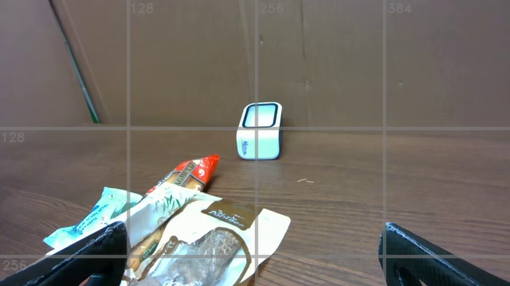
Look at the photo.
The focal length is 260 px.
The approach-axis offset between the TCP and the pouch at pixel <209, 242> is 159 mm.
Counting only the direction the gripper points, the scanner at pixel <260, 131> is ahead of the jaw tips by 416 mm.
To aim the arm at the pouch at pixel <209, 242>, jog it 53 mm left and 167 mm down.
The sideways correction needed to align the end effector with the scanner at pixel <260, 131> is 14 mm right.
